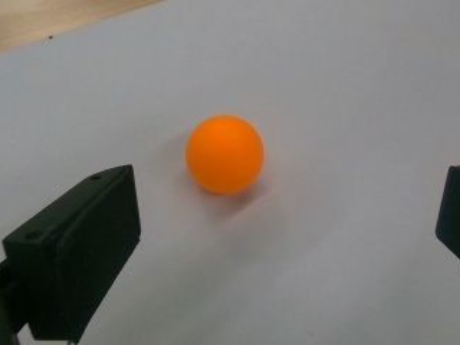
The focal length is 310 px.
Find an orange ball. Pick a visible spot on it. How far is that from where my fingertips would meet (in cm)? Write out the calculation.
Where the fingertips would meet: pixel (282, 178), depth ≈ 11.2 cm
Orange ball: pixel (226, 153), depth ≈ 14.9 cm
Forward = object depth - fingertip depth = 14.9 - 11.2 = 3.7 cm
Right of the fingertips ≈ -2.3 cm
Down from the fingertips ≈ -1.1 cm
Straight-line distance = √(forward² + right² + down²) = √(3.7² + (-2.3)² + (-1.1)²) = 4.5 cm
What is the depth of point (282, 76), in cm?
23.3
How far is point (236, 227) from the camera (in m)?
0.164
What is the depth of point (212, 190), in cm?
15.8
